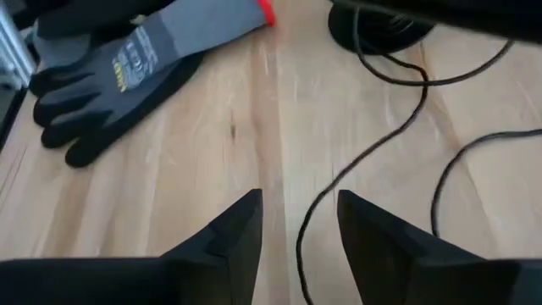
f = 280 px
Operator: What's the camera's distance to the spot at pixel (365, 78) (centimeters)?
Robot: 16 cm
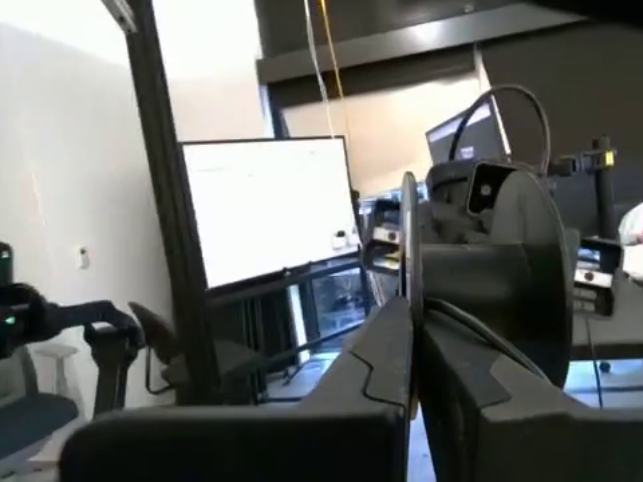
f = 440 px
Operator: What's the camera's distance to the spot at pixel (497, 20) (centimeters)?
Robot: 292 cm
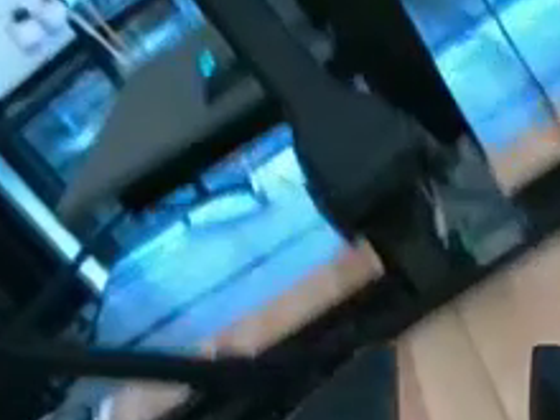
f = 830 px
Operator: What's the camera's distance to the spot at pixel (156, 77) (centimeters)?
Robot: 123 cm
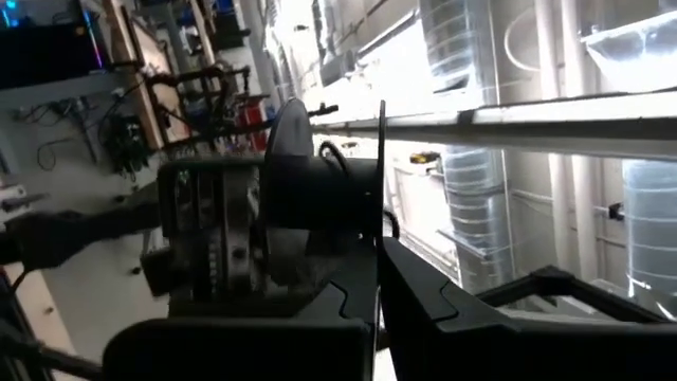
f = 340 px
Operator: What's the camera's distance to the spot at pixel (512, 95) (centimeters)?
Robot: 229 cm
